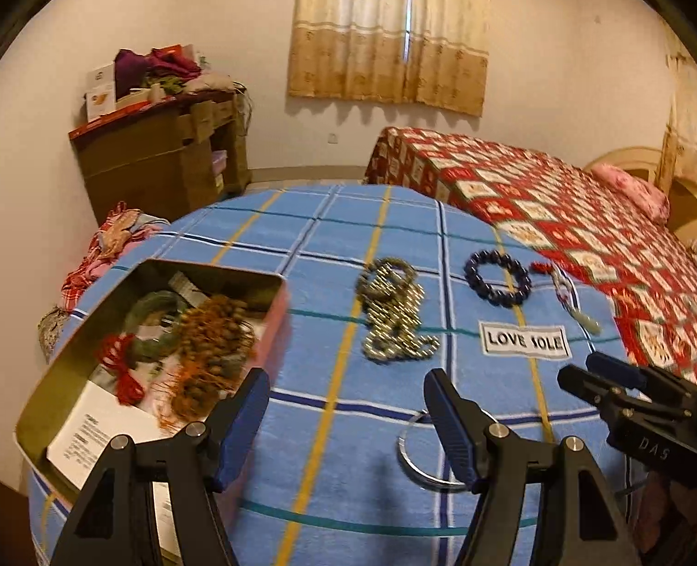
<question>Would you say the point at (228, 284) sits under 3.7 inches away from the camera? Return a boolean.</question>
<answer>false</answer>
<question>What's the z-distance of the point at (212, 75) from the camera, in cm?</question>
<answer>108.6 centimetres</answer>
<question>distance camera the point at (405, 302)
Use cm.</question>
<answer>23.2 centimetres</answer>
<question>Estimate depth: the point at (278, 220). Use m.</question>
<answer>0.344 metres</answer>
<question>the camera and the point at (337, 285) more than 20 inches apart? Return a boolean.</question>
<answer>false</answer>
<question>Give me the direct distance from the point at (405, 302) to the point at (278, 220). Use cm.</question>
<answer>20.1 centimetres</answer>
